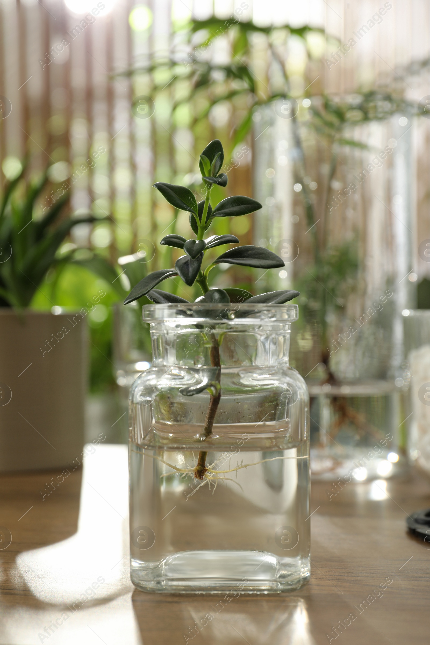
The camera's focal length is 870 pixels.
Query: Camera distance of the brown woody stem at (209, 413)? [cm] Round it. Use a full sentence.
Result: Looking through the camera, the brown woody stem at (209, 413) is about 33 centimetres away.
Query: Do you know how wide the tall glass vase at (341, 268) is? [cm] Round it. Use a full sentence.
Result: Side to side, the width of the tall glass vase at (341, 268) is about 9 centimetres.
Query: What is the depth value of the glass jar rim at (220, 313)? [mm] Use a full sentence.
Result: The glass jar rim at (220, 313) lies at roughly 329 millimetres from the camera.
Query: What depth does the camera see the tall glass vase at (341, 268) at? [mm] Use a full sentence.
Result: From where the picture was taken, the tall glass vase at (341, 268) is about 539 millimetres away.
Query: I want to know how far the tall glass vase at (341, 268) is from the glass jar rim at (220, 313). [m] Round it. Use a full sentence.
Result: The distance from the tall glass vase at (341, 268) to the glass jar rim at (220, 313) is 0.23 metres.
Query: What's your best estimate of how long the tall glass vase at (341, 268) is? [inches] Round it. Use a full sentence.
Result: The estimated length of the tall glass vase at (341, 268) is 9 inches.
